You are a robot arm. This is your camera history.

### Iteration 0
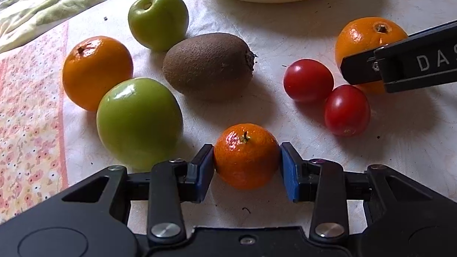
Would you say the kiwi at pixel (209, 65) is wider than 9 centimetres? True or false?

false


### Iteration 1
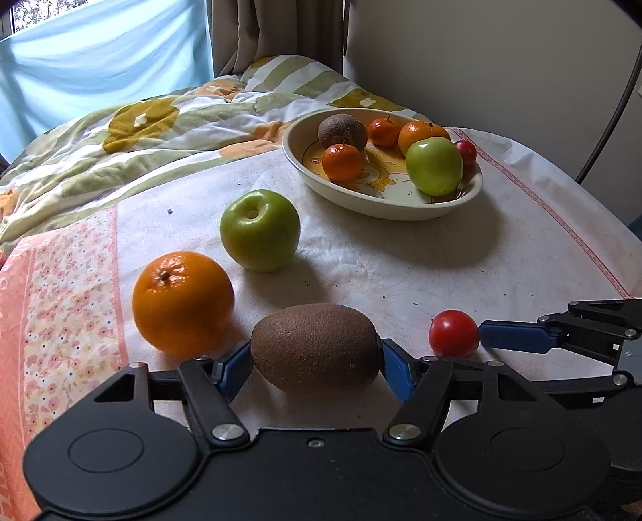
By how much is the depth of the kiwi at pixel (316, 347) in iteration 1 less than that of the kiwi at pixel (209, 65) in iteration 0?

5.5 centimetres

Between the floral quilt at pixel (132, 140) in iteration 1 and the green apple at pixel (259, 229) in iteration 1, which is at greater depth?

the floral quilt

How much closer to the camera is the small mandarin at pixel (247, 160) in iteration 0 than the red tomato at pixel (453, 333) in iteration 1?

3.2 centimetres

